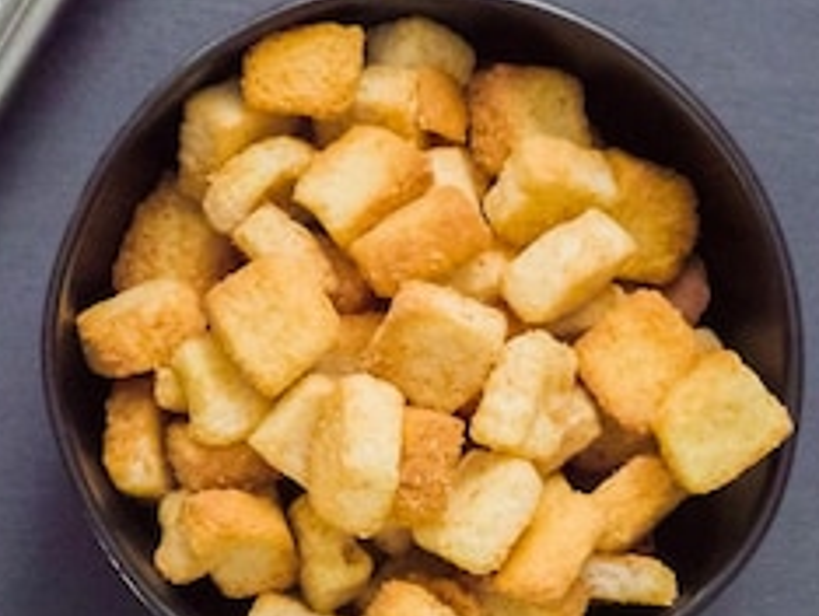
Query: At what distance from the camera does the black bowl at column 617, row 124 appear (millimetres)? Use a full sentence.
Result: In camera coordinates, the black bowl at column 617, row 124 has a depth of 732 millimetres.
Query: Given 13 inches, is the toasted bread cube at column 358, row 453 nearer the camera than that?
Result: No
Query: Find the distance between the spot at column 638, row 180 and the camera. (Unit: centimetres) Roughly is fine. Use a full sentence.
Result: The camera is separated from the spot at column 638, row 180 by 72 centimetres.
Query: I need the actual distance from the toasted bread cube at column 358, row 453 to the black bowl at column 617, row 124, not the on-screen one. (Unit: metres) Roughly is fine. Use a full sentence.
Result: Measured in 3D, the distance from the toasted bread cube at column 358, row 453 to the black bowl at column 617, row 124 is 0.09 metres.
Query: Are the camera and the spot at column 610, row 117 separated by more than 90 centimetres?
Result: No
